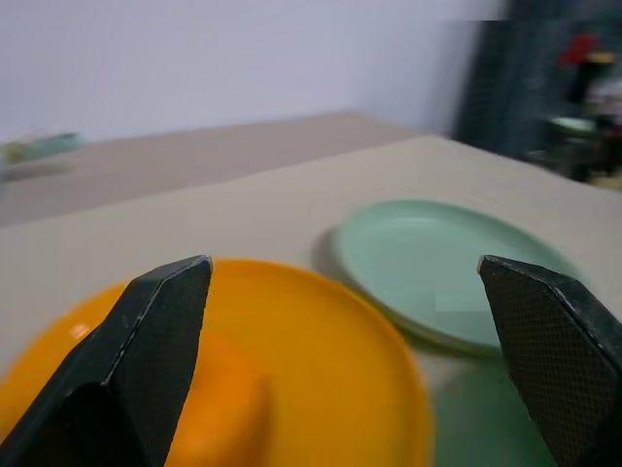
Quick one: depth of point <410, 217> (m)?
0.372
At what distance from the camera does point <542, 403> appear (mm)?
73
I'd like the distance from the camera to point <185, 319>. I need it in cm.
8.2
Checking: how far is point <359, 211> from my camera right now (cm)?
34.9
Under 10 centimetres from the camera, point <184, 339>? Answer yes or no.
yes
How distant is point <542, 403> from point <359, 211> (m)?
0.281
